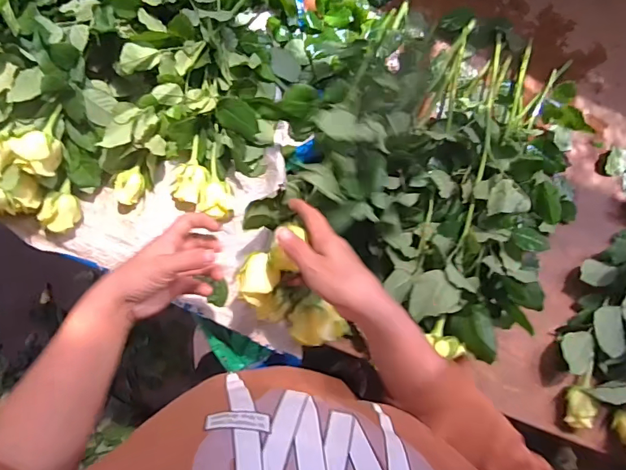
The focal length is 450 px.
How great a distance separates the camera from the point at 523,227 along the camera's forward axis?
558 millimetres

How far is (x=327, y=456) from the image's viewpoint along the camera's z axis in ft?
0.93

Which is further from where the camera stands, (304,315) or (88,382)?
(304,315)

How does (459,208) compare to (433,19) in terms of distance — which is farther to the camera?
(433,19)

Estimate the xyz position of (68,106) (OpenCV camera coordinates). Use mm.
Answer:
(-274, -144, 486)

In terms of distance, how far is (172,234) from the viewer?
43.1 centimetres

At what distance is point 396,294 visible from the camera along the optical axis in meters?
0.50

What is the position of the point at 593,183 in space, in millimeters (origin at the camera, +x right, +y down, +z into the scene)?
(389, -72, 631)

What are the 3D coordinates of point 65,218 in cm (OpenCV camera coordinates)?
(-29.3, -2.0, 51.7)

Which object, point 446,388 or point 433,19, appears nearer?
point 446,388

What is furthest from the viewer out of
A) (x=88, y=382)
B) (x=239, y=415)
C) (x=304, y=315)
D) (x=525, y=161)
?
(x=525, y=161)

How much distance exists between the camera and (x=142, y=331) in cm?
129.2

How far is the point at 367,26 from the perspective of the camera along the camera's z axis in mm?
632

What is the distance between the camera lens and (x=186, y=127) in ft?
1.72

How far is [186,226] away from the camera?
44.4 centimetres

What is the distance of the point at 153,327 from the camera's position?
1.31 meters

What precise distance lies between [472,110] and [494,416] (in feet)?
1.28

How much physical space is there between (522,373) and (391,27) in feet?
1.59

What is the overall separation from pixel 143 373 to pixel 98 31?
1060 millimetres

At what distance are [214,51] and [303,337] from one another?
14.32 inches

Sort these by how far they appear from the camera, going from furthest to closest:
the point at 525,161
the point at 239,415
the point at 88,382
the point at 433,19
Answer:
the point at 433,19
the point at 525,161
the point at 88,382
the point at 239,415

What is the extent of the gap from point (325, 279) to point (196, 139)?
0.27 m

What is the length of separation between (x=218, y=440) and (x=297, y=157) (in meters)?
0.39
